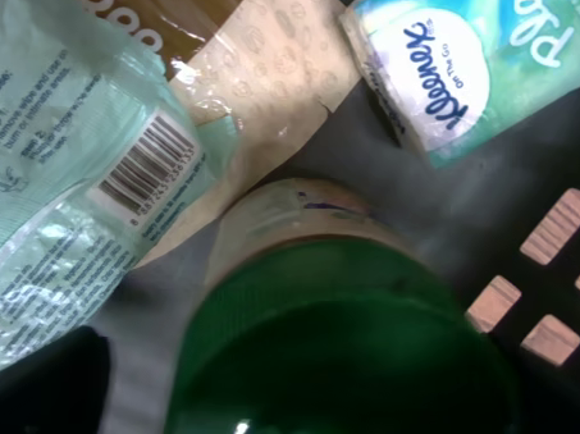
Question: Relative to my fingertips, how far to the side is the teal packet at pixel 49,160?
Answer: 5.2 cm left

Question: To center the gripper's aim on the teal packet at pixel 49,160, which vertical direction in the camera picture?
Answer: up

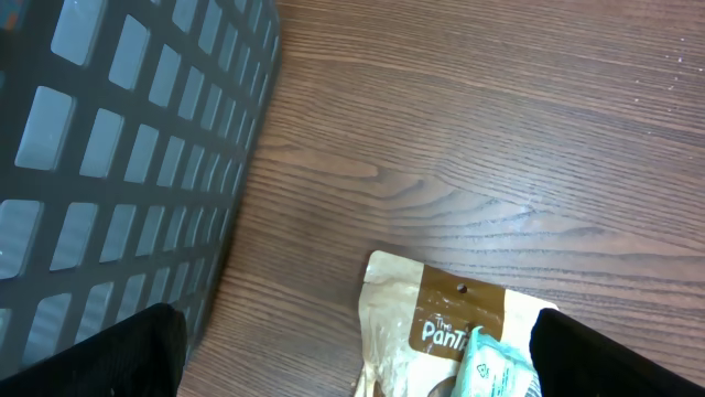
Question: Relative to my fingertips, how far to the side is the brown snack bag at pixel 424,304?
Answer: 5.4 cm right

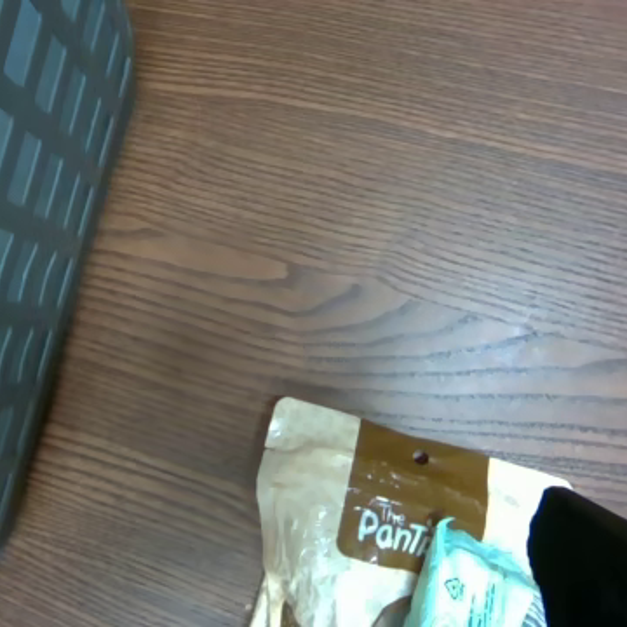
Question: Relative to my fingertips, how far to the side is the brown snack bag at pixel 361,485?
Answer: 5.4 cm right

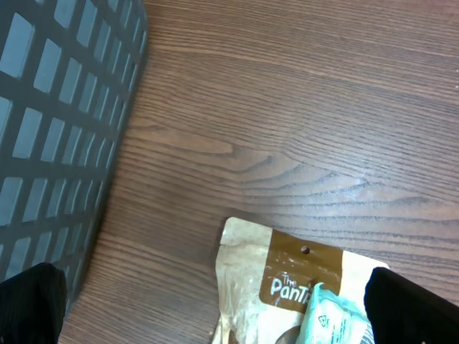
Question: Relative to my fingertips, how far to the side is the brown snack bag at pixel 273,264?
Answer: 5.4 cm right

